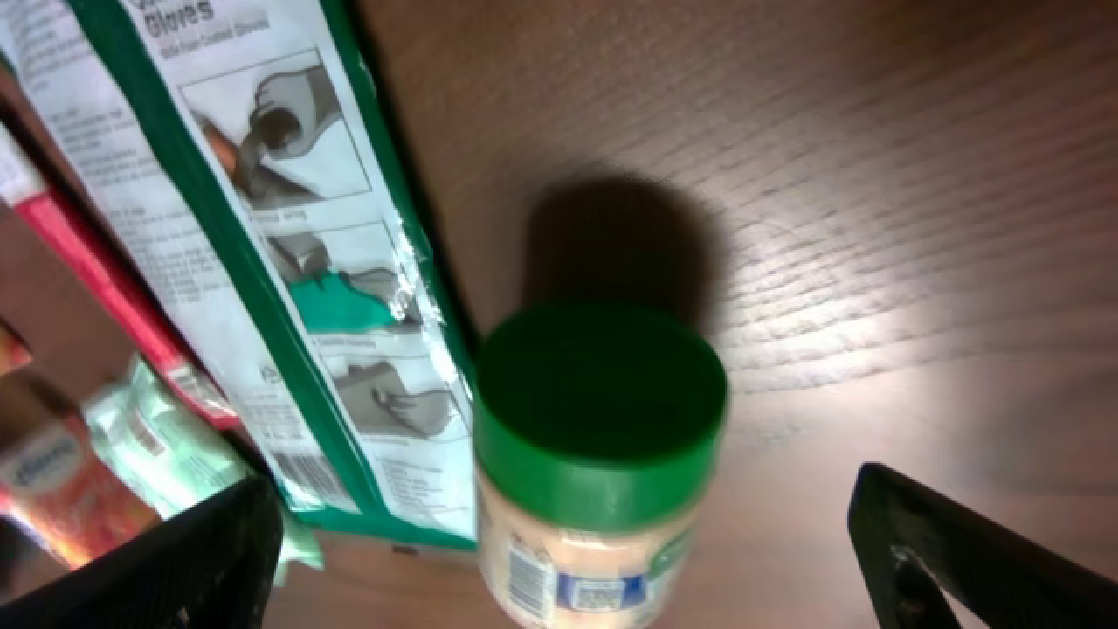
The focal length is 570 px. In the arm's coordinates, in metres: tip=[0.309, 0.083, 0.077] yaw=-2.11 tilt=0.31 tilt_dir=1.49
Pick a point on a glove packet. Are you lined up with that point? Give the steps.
Glove packet: pixel (262, 228)
Where the gripper would land: (631, 297)
Offset right in the picture ≈ -0.119 m
Offset up in the picture ≈ 0.007 m
Picture right, in the arm's axes = (cos(yaw), sin(yaw)) = (cos(-2.11), sin(-2.11)) = (-0.513, -0.858)
Picture up, in the arm's axes = (-sin(yaw), cos(yaw)) = (0.858, -0.513)
Move = offset right × picture right + offset up × picture up = -0.119 × (-0.513, -0.858) + 0.007 × (0.858, -0.513) = (0.067, 0.099) m
New position = tip + move = (0.309, 0.083) + (0.067, 0.099) = (0.376, 0.182) m
Distance to move = √(0.067² + 0.099²) = 0.120 m
Lined up (within 0.02 m)? 0.120 ≥ 0.02, so no
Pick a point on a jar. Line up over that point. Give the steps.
Jar: pixel (594, 472)
Where the gripper would land: (631, 297)
Offset right in the picture ≈ 0.002 m
Offset up in the picture ≈ -0.011 m
Picture right, in the arm's axes = (cos(yaw), sin(yaw)) = (cos(-2.11), sin(-2.11)) = (-0.513, -0.858)
Picture up, in the arm's axes = (-sin(yaw), cos(yaw)) = (0.858, -0.513)
Move = offset right × picture right + offset up × picture up = 0.002 × (-0.513, -0.858) + (-0.011) × (0.858, -0.513) = (-0.010, 0.004) m
New position = tip + move = (0.309, 0.083) + (-0.010, 0.004) = (0.299, 0.087) m
Distance to move = √((-0.010)² + 0.004²) = 0.011 m
Lined up before moving (within 0.02 m)? 0.011 < 0.02, so yes
